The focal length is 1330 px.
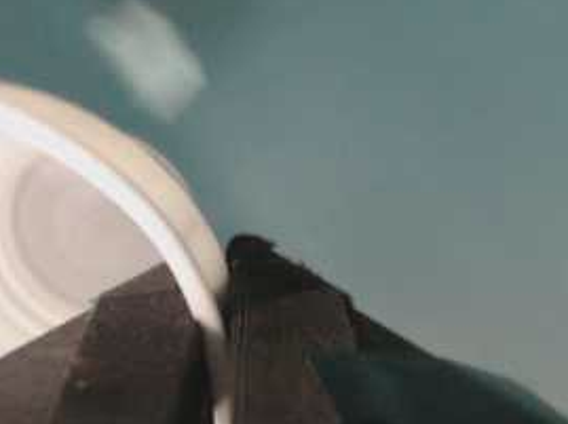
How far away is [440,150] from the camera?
24.5cm

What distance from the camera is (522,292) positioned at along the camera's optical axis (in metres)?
0.251

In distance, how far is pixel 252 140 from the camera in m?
0.251

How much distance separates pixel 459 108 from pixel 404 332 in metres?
0.046

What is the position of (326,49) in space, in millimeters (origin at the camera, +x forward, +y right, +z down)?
(243, 8, -30)

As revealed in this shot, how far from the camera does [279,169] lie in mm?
251

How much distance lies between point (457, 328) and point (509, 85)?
0.159ft

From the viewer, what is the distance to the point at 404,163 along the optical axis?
24.7cm

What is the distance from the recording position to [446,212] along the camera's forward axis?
24.9cm

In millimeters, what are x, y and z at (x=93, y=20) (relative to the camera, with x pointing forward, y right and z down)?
(249, -35, -36)

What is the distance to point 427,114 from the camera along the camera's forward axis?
0.800 feet

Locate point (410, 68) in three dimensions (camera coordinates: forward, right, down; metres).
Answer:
(0.242, 0.023, -0.026)

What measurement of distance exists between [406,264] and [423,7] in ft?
0.161

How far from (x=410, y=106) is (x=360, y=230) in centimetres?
2.6

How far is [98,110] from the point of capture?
25.4cm

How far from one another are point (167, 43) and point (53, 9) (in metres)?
0.022

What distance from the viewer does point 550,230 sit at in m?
0.246
